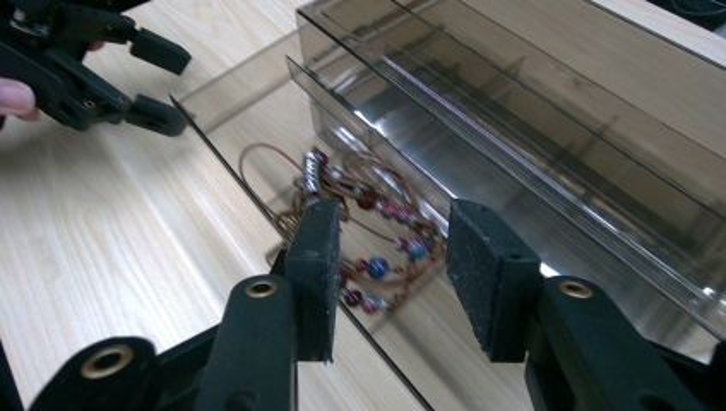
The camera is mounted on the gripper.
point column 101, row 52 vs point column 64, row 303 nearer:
point column 64, row 303
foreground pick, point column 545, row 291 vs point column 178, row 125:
point column 545, row 291
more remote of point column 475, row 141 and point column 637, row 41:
point column 637, row 41
